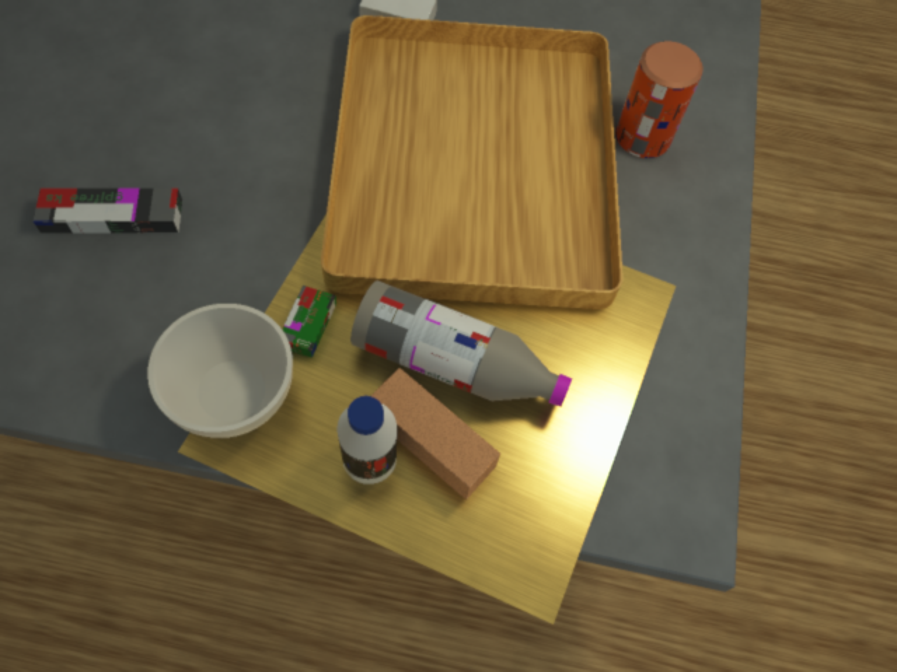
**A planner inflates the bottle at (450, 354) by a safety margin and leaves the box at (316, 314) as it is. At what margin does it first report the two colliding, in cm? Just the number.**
4

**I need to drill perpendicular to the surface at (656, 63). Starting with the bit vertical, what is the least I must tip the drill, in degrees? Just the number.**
1

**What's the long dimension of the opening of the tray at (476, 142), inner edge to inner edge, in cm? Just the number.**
36

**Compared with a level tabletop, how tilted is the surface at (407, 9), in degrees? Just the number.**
1

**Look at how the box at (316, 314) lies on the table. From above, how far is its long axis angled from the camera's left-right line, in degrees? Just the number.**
72

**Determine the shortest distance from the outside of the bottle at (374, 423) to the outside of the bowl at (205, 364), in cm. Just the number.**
6

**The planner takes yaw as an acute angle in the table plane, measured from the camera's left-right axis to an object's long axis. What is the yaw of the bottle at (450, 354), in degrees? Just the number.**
22

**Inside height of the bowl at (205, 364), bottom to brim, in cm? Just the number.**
6

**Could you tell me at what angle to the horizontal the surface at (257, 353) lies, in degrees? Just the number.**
49

